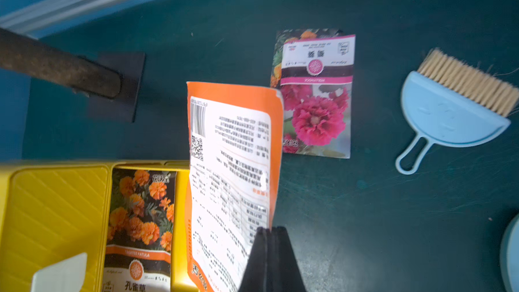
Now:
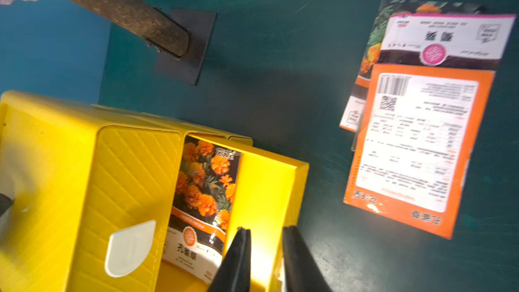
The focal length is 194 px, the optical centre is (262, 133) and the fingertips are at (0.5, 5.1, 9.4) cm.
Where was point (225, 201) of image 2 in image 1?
[167, 223]
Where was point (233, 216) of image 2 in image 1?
[175, 236]
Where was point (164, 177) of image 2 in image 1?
[93, 210]
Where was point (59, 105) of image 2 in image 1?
out of view
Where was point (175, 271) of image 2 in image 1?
out of view
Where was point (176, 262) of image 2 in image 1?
out of view
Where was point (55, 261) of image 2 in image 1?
out of view
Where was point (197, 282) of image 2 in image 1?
out of view
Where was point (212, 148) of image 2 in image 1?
[148, 176]
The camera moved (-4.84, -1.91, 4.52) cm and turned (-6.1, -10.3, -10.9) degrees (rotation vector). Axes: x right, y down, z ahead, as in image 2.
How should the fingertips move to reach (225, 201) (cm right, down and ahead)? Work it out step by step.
Same point in image 1: (167, 223)
Lens distortion: small
With the camera's turn undone = (167, 223) rotated by (6.1, 10.3, 10.9) degrees = (198, 180)
Shift in x = 198 - 225 = -27 px
Pixels from centre = 198 - 262 = -64 px
Depth = (focal length * move right - pixels from centre * move ahead) / shift = (194 * (-4.84) - (-64) * 4.52) / (-27) = (-938.96 - (-289.28)) / (-27) = -649.68 / (-27) = 24.1 cm
Right of the camera: about -4.6 cm
Down from the camera: about 7.9 cm
From the fingertips = (right, down, depth) - fingertips = (-4.6, 7.9, 24.1) - (0.5, 5.1, 9.4) = (-5.1, 2.8, 14.7) cm
Would closing now pinch that exact spot? no
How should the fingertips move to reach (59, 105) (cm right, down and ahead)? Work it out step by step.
Same point in image 1: out of view, so can't triangulate
Depth: about 19.0 cm
Right of the camera: about -20.0 cm
Down from the camera: about -2.6 cm
From the fingertips = (right, down, depth) - fingertips = (-20.0, -2.6, 19.0) - (0.5, 5.1, 9.4) = (-20.5, -7.7, 9.6) cm
Would closing now pinch that exact spot? no
